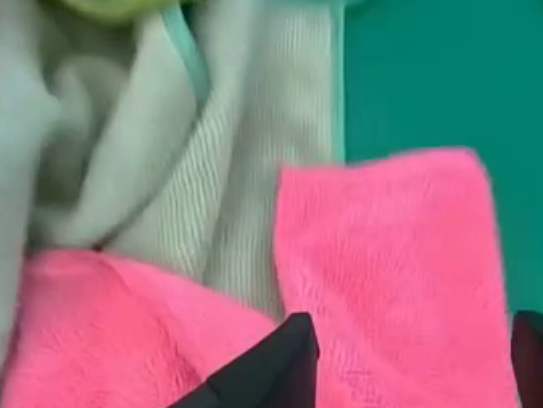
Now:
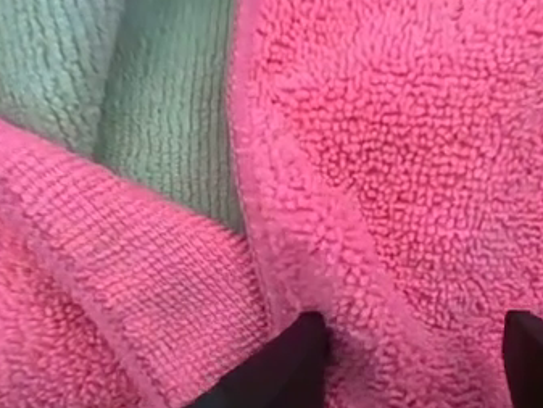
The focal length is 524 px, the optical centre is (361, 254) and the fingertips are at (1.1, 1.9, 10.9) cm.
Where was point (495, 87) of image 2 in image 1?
[417, 236]
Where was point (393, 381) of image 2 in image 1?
[379, 404]
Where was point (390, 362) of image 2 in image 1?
[376, 393]
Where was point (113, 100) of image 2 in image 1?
[215, 255]
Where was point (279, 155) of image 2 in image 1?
[301, 277]
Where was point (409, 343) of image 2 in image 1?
[386, 382]
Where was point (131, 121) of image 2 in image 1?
[224, 265]
